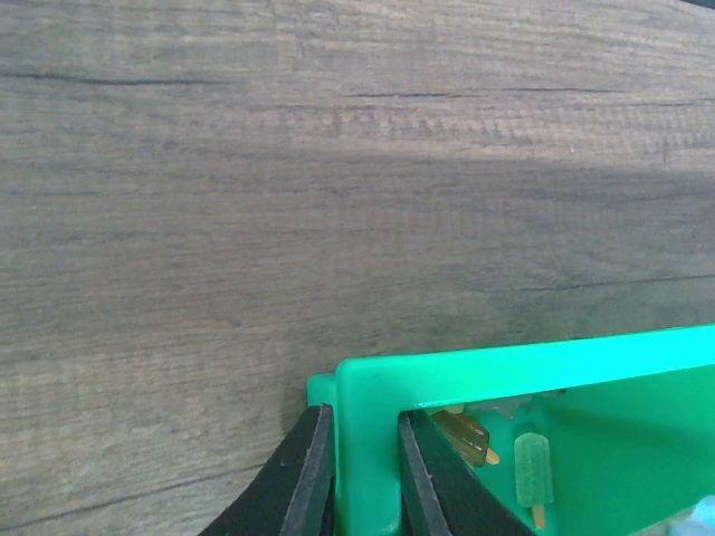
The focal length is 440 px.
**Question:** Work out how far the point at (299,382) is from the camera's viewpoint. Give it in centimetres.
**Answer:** 15.1

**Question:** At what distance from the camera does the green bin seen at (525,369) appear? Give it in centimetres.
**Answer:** 9.2

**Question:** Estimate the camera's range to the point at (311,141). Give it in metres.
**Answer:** 0.165

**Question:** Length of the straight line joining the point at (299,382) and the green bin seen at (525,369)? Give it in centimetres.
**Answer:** 8.3

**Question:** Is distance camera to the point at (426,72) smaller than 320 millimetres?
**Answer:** yes

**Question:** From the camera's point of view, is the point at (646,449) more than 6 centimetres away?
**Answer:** yes

